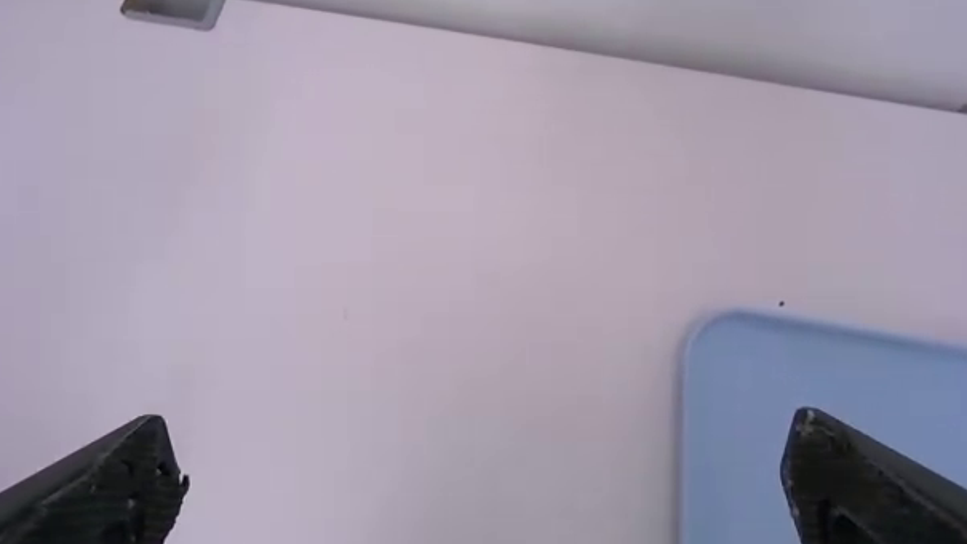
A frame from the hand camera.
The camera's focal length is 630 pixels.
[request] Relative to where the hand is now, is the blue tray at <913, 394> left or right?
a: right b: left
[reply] a
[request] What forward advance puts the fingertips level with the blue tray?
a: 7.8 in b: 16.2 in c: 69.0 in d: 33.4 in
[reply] a
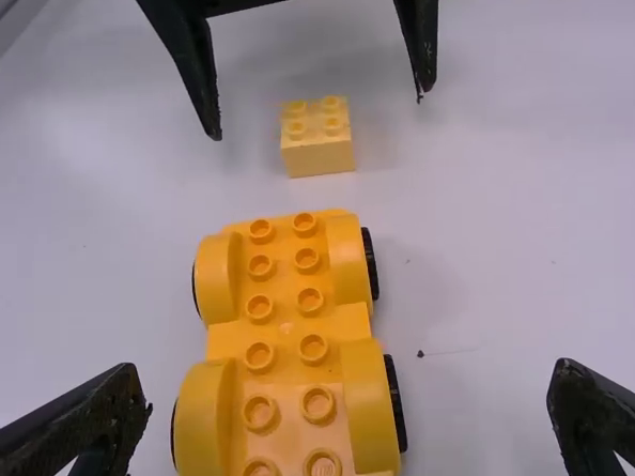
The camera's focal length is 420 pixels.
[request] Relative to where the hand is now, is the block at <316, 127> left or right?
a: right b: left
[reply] b
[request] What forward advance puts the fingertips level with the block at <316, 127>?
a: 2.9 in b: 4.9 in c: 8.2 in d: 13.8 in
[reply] b
